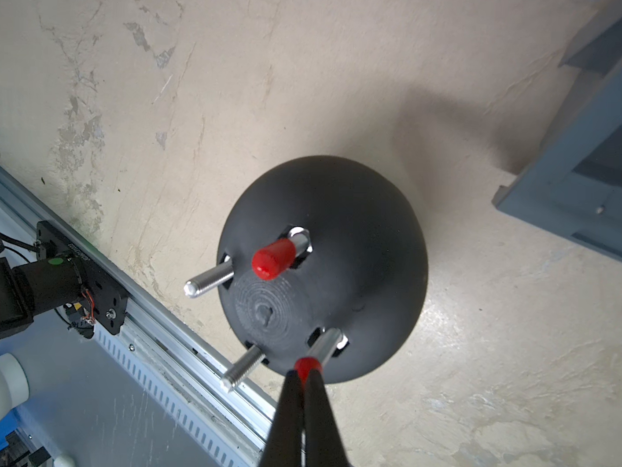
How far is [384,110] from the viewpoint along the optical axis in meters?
0.203

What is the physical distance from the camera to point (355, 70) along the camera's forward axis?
205mm

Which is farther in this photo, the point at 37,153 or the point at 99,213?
the point at 37,153

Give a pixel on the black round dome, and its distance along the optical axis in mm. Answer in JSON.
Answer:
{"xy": [367, 258], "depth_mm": 124}

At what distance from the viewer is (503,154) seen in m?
0.179

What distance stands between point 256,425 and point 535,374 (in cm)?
26.5

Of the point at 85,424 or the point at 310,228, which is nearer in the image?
the point at 310,228

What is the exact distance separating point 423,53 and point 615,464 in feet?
0.866

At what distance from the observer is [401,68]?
0.631ft

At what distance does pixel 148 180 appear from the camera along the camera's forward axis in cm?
32.1

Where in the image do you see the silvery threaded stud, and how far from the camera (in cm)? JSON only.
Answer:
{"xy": [326, 342], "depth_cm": 11.9}

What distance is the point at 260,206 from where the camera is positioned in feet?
0.441

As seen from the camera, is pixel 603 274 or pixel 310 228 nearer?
pixel 310 228

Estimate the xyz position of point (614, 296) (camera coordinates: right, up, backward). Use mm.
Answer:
(171, -33, -172)

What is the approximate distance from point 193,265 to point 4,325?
0.701 ft

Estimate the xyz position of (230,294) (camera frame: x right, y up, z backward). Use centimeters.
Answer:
(-3.8, -2.6, -14.0)

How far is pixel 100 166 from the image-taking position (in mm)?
354

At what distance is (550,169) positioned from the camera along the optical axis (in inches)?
4.56

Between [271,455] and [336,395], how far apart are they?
8.92 inches
